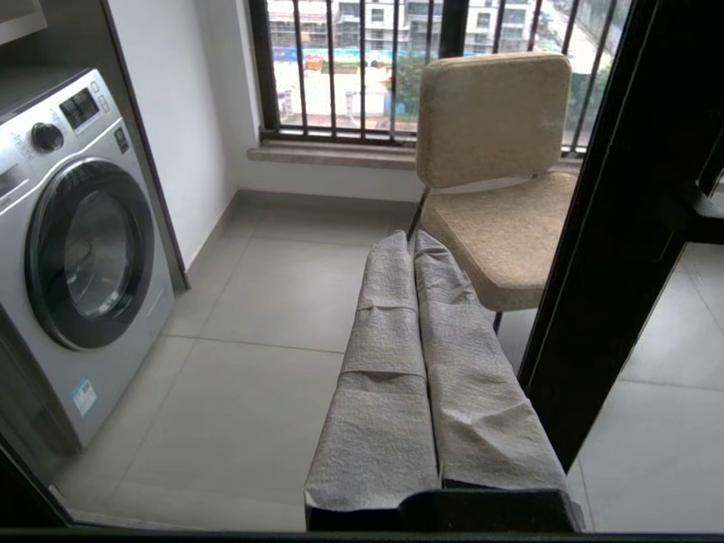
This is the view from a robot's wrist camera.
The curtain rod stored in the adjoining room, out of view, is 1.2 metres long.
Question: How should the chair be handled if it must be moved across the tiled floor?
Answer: Lift it rather than dragging it.

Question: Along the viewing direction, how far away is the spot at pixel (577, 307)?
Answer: 39.8 cm

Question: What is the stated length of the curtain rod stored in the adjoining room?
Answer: The curtain rod is stated to be 1.2 metres long.

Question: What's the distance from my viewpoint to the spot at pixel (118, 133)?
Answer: 128.2 cm

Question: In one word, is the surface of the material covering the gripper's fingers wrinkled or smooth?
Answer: Wrinkled

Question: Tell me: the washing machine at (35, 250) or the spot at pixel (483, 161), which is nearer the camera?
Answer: the washing machine at (35, 250)

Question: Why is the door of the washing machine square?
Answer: It is not square; it is round.

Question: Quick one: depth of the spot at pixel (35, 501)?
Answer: 100.0 cm

